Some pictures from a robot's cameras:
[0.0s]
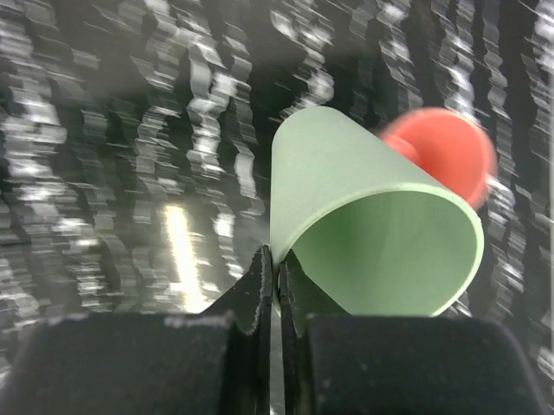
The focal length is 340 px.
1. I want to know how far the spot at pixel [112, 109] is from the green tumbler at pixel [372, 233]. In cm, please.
33.7 centimetres
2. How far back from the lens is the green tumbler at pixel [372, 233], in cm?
18.4 centimetres
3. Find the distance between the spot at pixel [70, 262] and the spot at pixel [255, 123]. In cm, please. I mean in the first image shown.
28.8 centimetres
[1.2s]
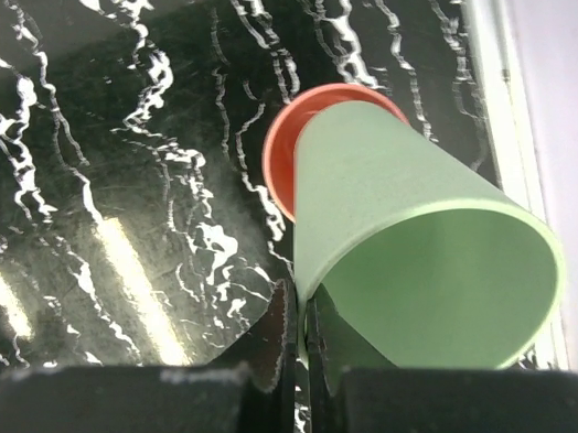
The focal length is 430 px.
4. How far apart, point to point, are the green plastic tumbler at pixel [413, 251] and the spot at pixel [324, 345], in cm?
11.1 centimetres
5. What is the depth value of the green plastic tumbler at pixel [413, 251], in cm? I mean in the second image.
18.6 centimetres
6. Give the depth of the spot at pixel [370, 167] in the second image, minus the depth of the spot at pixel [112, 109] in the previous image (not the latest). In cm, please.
-24.2 centimetres
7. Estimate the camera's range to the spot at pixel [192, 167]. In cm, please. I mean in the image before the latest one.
39.2 centimetres
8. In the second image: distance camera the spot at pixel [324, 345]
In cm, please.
8.7 centimetres
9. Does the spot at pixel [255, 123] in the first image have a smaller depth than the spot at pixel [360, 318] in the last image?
no
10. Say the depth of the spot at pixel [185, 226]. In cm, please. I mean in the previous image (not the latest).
40.6 centimetres
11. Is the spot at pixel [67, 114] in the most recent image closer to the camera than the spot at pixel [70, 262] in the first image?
yes
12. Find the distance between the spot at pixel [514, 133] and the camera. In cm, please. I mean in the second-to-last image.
37.3 centimetres
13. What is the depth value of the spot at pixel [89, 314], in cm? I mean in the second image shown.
40.1 centimetres
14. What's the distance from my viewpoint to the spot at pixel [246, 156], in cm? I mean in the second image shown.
37.2 centimetres
